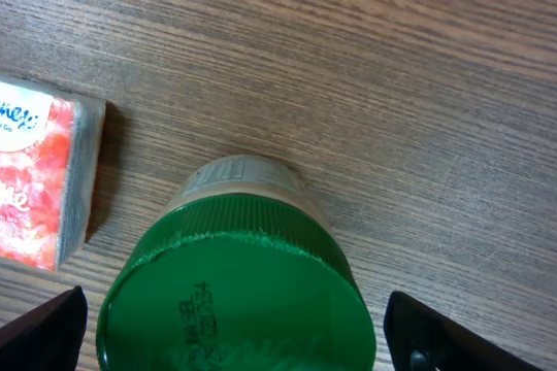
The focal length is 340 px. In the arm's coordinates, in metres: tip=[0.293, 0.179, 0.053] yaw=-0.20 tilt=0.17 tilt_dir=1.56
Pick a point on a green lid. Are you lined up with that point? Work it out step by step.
Green lid: at (233, 303)
Where the gripper would land: (234, 307)
Offset right in the image ~ 0.000 m
Offset up in the image ~ 0.013 m
Image right, in the arm's axes = (cos(yaw), sin(yaw)) = (cos(-0.20), sin(-0.20)) = (0.980, -0.199)
Image up, in the arm's axes = (-sin(yaw), cos(yaw)) = (0.199, 0.980)
Move = offset right * image right + offset up * image up = 0.000 * (0.980, -0.199) + 0.013 * (0.199, 0.980) = (0.003, 0.013) m
New position = tip + move = (0.293, 0.179) + (0.003, 0.013) = (0.296, 0.192) m
Length of the move = sqrt(0.003**2 + 0.013**2) = 0.013 m
Lined up (within 0.02 m)? 0.013 < 0.02, so yes
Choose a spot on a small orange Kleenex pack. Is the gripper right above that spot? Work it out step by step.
Small orange Kleenex pack: at (12, 166)
Where the gripper would land: (234, 307)
Offset right in the image ~ -0.086 m
Offset up in the image ~ 0.032 m
Image right, in the arm's axes = (cos(yaw), sin(yaw)) = (cos(-0.20), sin(-0.20)) = (0.980, -0.199)
Image up, in the arm's axes = (-sin(yaw), cos(yaw)) = (0.199, 0.980)
Move = offset right * image right + offset up * image up = -0.086 * (0.980, -0.199) + 0.032 * (0.199, 0.980) = (-0.078, 0.048) m
New position = tip + move = (0.293, 0.179) + (-0.078, 0.048) = (0.215, 0.227) m
Length of the move = sqrt((-0.078)**2 + 0.048**2) = 0.092 m
Lined up (within 0.02 m)? 0.092 >= 0.02, so no
